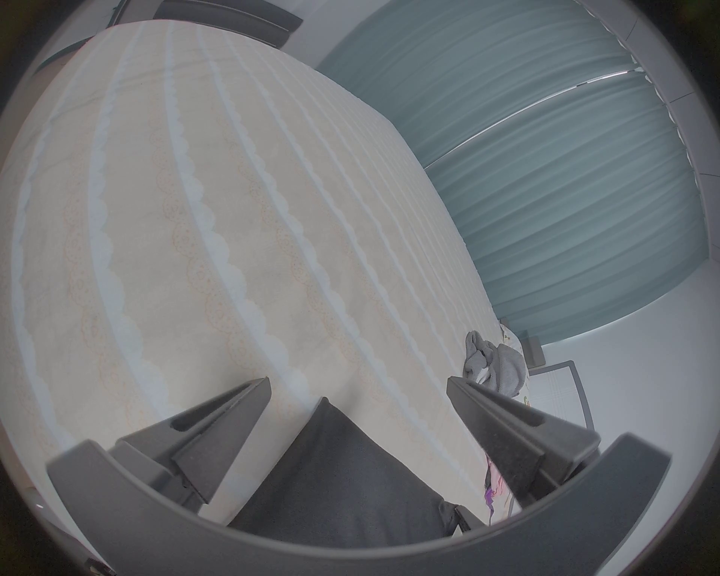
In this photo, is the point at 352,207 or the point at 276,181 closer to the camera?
the point at 276,181

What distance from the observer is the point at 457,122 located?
3.315 feet

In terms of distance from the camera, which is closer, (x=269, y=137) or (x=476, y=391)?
(x=476, y=391)

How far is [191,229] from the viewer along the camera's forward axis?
4.32 inches

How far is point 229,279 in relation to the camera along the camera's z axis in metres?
0.122

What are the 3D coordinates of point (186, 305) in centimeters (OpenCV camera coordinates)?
(-10.7, 1.1, 9.6)

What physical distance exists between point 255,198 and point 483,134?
156.3 centimetres

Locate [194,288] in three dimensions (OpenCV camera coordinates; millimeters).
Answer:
(-106, 0, 102)

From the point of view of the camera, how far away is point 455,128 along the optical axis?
1.038 m

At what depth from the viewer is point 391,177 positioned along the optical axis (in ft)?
1.493

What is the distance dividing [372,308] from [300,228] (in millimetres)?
116

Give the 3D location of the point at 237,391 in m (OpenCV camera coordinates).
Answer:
(-0.055, 0.047, 0.073)

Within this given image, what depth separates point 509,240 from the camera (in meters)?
1.139

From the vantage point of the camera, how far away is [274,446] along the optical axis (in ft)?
0.333

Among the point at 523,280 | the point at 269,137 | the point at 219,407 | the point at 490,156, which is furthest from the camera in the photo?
the point at 523,280

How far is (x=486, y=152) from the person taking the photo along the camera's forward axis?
1001 millimetres

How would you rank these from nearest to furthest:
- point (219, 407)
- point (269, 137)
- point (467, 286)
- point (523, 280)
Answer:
1. point (219, 407)
2. point (269, 137)
3. point (467, 286)
4. point (523, 280)

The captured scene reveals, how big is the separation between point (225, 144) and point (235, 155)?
1.7 centimetres

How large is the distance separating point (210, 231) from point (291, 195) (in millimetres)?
98

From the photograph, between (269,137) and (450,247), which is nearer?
(269,137)

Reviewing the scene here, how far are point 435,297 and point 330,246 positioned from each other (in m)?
0.255

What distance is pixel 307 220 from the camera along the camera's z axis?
0.195m

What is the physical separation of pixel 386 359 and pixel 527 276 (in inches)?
60.16
